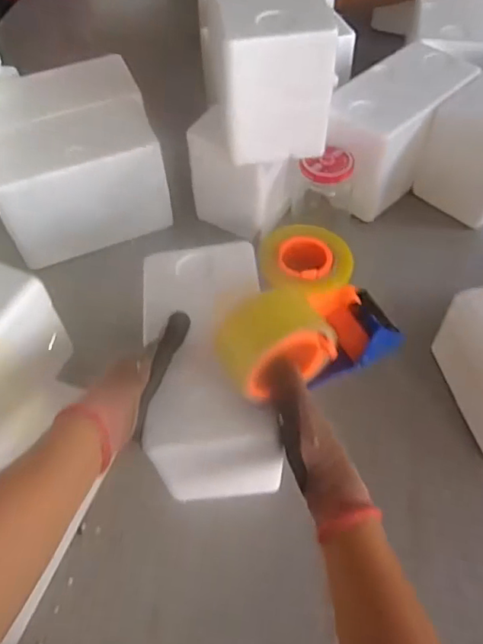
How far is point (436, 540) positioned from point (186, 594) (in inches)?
10.13

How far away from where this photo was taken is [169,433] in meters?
0.45

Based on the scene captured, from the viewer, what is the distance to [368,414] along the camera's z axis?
1.952ft

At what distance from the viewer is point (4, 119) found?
71.3 centimetres

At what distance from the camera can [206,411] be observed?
1.525 ft

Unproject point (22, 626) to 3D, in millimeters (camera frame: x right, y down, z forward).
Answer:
(-208, 289, 496)

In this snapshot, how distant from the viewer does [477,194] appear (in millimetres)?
741

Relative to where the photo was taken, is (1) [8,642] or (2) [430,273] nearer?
(1) [8,642]

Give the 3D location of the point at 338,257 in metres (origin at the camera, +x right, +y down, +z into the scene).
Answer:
(0.129, -0.086, 0.701)

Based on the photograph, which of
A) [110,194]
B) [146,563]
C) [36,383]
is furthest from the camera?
[110,194]

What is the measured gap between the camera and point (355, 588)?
35.4 centimetres

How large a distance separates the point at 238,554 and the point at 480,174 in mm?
584

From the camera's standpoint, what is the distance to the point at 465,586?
1.692 feet

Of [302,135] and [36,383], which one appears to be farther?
[302,135]

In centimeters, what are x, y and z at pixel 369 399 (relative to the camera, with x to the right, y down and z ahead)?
(14.5, 8.8, 60.0)

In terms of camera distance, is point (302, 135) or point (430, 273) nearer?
point (302, 135)

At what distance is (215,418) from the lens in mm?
466

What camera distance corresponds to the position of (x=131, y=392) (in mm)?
420

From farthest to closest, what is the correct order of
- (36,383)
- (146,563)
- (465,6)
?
(465,6)
(146,563)
(36,383)

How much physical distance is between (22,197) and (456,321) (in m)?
0.54

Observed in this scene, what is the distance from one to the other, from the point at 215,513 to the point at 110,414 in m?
0.21

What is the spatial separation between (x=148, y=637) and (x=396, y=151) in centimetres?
63.7

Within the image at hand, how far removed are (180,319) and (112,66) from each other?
460 mm
